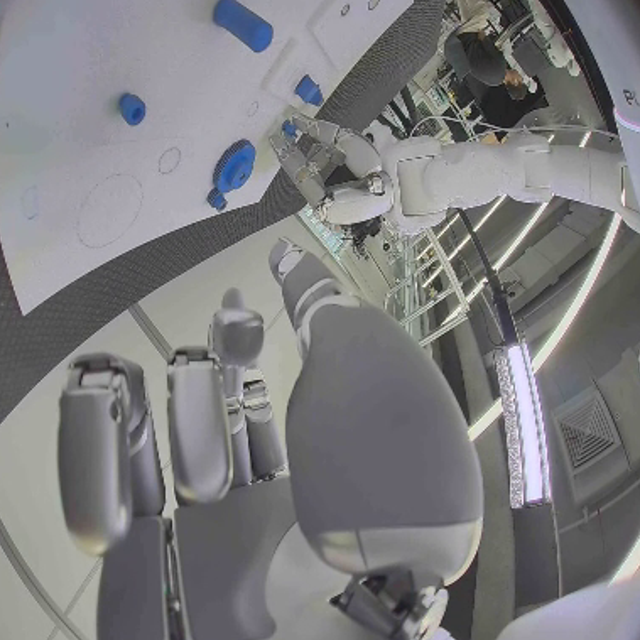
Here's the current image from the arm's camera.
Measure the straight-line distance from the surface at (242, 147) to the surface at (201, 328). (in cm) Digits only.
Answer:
101.4
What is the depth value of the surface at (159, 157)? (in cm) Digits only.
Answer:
14.7
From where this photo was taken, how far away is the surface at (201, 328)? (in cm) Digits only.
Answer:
107.4
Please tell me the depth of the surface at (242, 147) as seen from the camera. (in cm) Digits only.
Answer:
22.8
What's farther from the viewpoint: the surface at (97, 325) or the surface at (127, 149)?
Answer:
surface at (97, 325)
